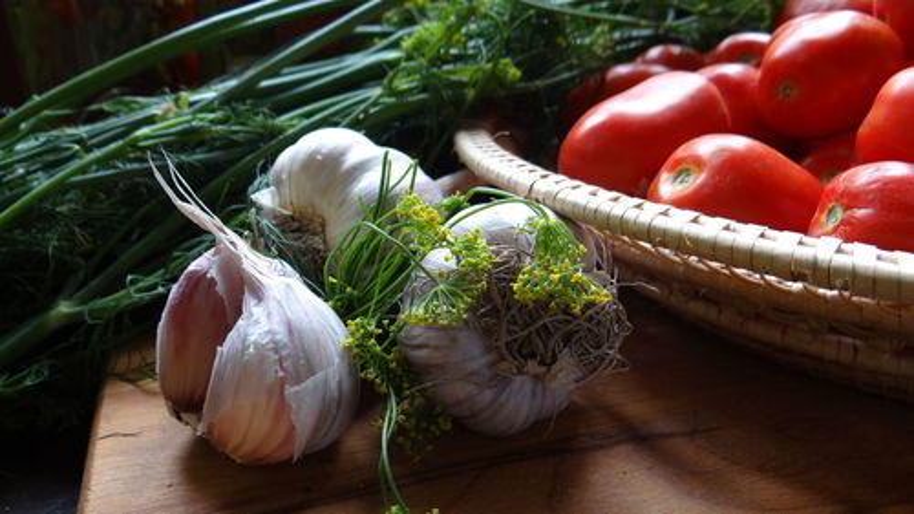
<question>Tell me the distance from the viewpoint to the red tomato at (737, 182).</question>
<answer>46.8 cm.</answer>
